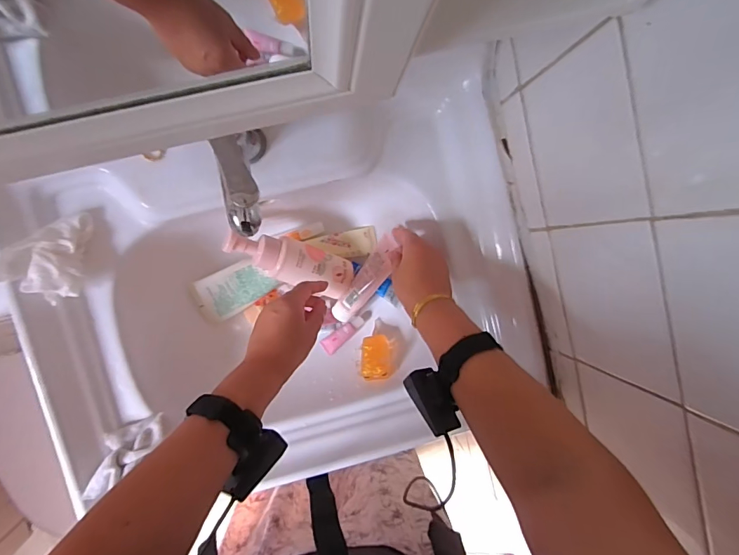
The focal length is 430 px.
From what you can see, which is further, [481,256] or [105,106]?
[481,256]

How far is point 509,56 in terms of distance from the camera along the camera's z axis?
1.533 feet

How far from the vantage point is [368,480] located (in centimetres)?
67.0

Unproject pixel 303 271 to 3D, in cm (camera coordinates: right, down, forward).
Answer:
(-9.1, -0.8, 58.6)

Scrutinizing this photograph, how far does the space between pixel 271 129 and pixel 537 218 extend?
33.3cm

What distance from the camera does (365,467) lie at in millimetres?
744

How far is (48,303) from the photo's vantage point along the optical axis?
49.5 cm

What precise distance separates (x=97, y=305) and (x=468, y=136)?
51.1cm

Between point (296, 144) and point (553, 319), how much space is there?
1.215 feet

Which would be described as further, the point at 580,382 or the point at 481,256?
the point at 481,256

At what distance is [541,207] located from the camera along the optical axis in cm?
47.6

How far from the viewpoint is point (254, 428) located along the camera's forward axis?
401 millimetres

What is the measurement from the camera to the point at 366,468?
0.742 m

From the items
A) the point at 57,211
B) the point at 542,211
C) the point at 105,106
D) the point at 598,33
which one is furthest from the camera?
the point at 57,211

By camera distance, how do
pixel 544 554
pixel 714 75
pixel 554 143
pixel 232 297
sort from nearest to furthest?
1. pixel 714 75
2. pixel 544 554
3. pixel 554 143
4. pixel 232 297

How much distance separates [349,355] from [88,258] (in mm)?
366

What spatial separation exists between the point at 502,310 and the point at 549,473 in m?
0.264

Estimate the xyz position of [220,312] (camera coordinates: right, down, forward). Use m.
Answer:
(-0.223, 0.053, 0.638)

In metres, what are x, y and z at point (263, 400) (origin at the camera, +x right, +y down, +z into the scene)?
(-0.105, 0.122, 0.421)

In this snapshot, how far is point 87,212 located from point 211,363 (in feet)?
0.835

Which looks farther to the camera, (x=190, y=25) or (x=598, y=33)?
(x=190, y=25)

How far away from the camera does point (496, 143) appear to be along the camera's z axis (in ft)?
1.713

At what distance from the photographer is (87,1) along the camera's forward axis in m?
0.535
